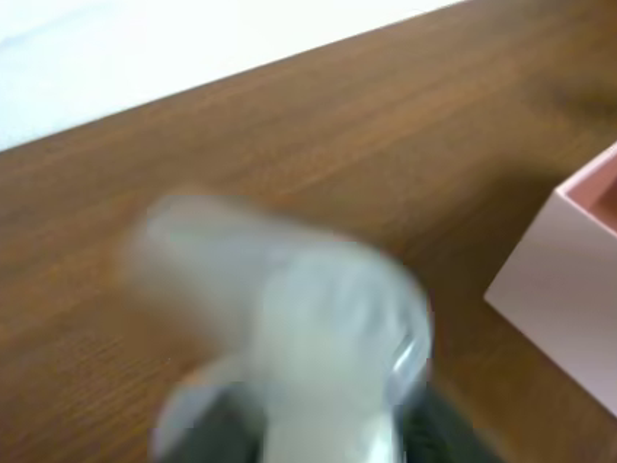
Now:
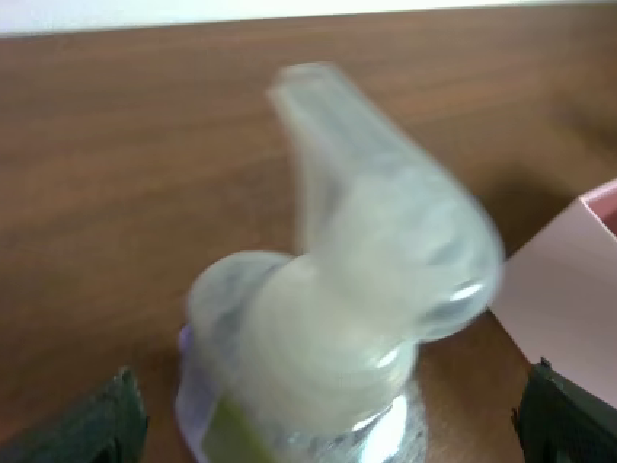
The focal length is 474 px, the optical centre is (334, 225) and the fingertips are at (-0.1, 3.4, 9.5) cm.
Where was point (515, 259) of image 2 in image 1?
[513, 258]
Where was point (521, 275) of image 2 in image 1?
[520, 274]
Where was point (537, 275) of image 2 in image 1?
[537, 270]
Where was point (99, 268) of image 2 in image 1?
[105, 359]
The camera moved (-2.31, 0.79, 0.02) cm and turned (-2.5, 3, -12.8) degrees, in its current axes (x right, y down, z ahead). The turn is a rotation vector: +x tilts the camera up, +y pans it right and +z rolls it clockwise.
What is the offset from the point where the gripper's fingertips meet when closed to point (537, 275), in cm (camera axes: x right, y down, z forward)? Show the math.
In image 1: (537, 270)
Lens distortion: small
With the camera's turn undone = (537, 270) rotated by (2.5, -3, 12.8) degrees = (495, 289)
Disparity in x = 495 - 537 = -42 px
Pixels from centre = 495 - 334 = 161 px
Depth = (focal length · move right - pixels from centre · move ahead) / disparity = (474 · (-2.31) - 161 · 0.02) / (-42) = (-1094.94 - 3.22) / (-42) = -1098.16 / (-42) = 26.1 cm
Right of the camera = (x - centre x) · depth / focal length = (537 - 334) · 26.1 / 474 = 11.2 cm
Down from the camera = (y - centre y) · depth / focal length = (275 - 225) · 26.1 / 474 = 2.8 cm
Offset = (right, down, depth) - fingertips = (11.2, 2.8, 26.1) - (-0.1, 3.4, 9.5) = (11.3, -0.6, 16.6) cm
If I closed now, would that point be between the fingertips? no
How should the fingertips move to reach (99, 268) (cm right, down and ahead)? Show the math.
In image 1: (105, 359)
Lens distortion: small
With the camera's turn undone = (105, 359) rotated by (2.5, -3, 12.8) degrees = (54, 283)
Disparity in x = 54 - 99 = -45 px
Pixels from centre = 54 - 334 = -280 px
Depth = (focal length · move right - pixels from centre · move ahead) / disparity = (474 · (-2.31) - (-280) · 0.02) / (-45) = (-1094.94 - (-5.6)) / (-45) = -1089.34 / (-45) = 24.2 cm
Right of the camera = (x - centre x) · depth / focal length = (99 - 334) · 24.2 / 474 = -12.0 cm
Down from the camera = (y - centre y) · depth / focal length = (268 - 225) · 24.2 / 474 = 2.2 cm
Offset = (right, down, depth) - fingertips = (-12.0, 2.2, 24.2) - (-0.1, 3.4, 9.5) = (-11.9, -1.2, 14.7) cm
If I closed now, would that point be between the fingertips? no
